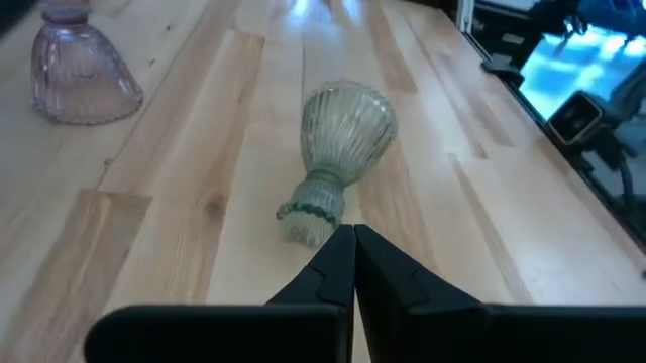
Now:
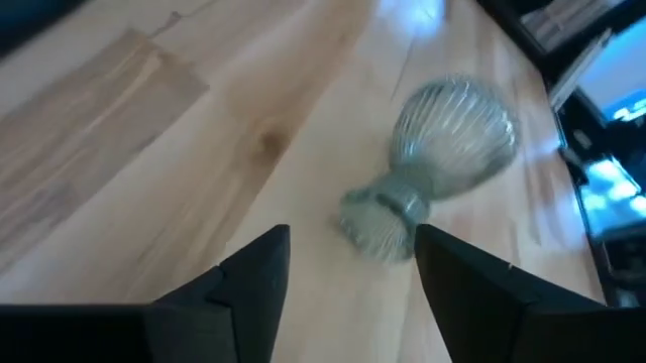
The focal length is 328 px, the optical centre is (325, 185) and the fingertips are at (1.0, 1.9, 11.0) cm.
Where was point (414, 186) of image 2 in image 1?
[323, 186]
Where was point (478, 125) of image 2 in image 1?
[353, 115]
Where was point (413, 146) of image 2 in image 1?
[314, 154]
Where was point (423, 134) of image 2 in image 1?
[316, 142]
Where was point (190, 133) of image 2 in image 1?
[151, 235]
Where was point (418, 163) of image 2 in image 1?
[321, 166]
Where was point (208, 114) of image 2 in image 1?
[159, 216]
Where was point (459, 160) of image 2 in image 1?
[351, 150]
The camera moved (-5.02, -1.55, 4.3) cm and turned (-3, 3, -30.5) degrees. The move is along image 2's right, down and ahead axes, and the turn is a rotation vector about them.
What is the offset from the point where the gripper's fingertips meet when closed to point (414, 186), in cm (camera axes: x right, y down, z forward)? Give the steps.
In image 1: (323, 186)
Lens distortion: small
With the camera's turn undone = (323, 186) rotated by (3, -3, 30.5) degrees = (311, 164)
Shift in x = 311 − 414 = -103 px
Pixels from centre = 311 − 325 = -14 px
Depth = (focal length × move right − pixels from centre × move ahead) / shift = (328 × (-5.02) − (-14) × 4.3) / (-103) = (-1646.56 − (-60.2)) / (-103) = -1586.36 / (-103) = 15.4 cm
Right of the camera = (x − centre x) × depth / focal length = (414 − 325) × 15.4 / 328 = 4.2 cm
Down from the camera = (y − centre y) × depth / focal length = (186 − 185) × 15.4 / 328 = 0.0 cm
From the fingertips = (right, down, depth) − fingertips = (4.2, 0.0, 15.4) − (1.0, 1.9, 11.0) = (3.2, -1.9, 4.4) cm
Between the fingers? no
